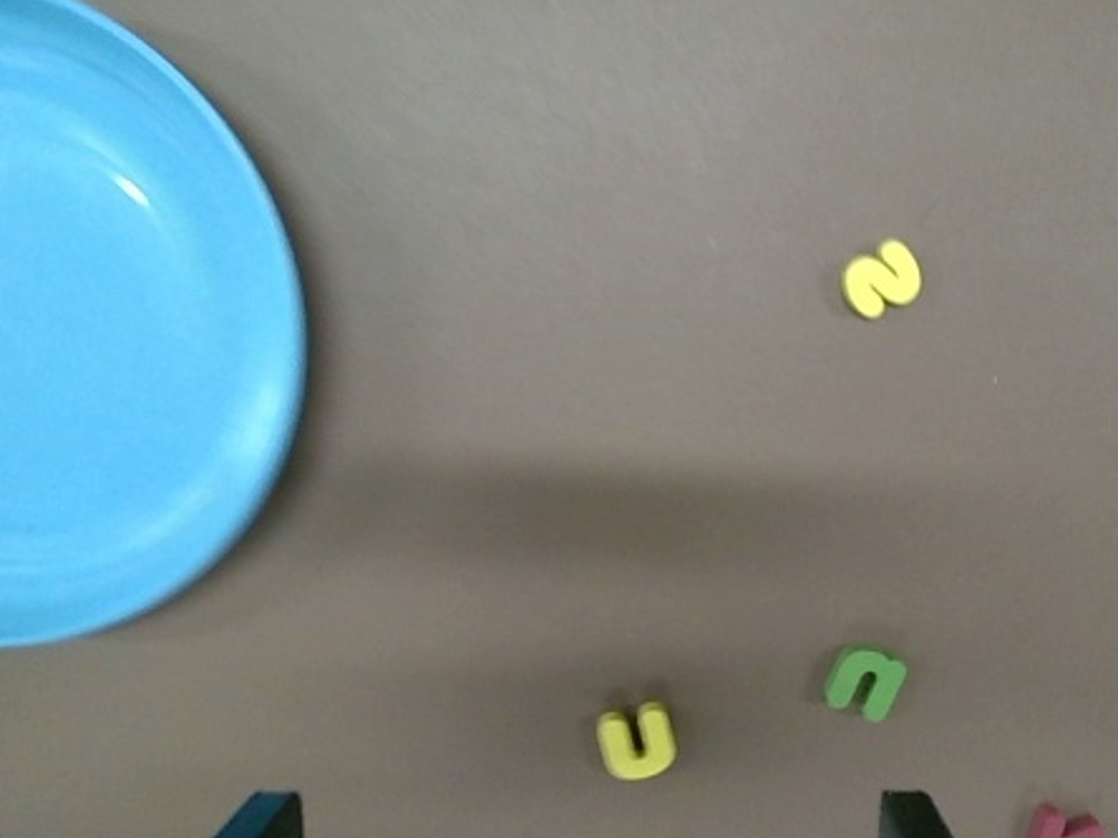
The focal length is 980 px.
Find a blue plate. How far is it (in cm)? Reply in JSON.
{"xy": [74, 325], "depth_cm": 30.1}
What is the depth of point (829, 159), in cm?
31.8
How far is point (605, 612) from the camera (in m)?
0.336
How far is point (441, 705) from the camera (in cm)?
33.6
